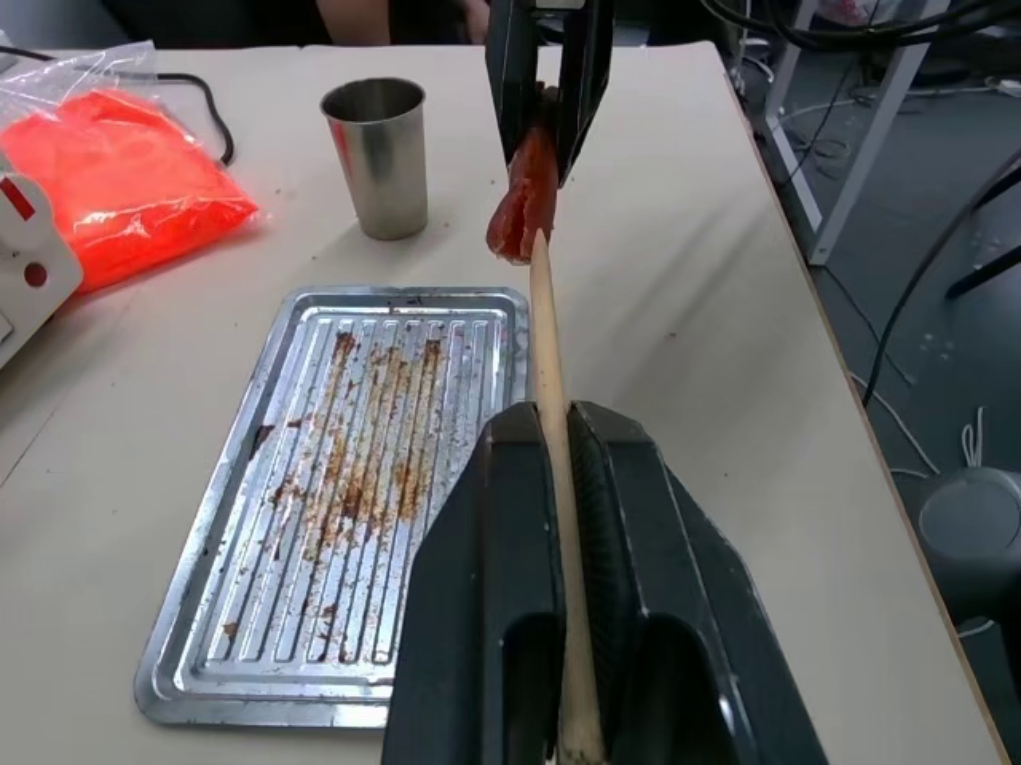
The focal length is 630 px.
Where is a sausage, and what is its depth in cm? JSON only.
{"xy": [527, 211], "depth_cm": 16.4}
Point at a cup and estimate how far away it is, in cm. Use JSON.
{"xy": [388, 182], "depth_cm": 36.8}
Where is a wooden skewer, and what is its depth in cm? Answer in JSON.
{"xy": [547, 362], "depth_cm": 9.9}
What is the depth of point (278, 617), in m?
0.235
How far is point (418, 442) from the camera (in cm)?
28.8
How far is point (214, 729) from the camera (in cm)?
21.0
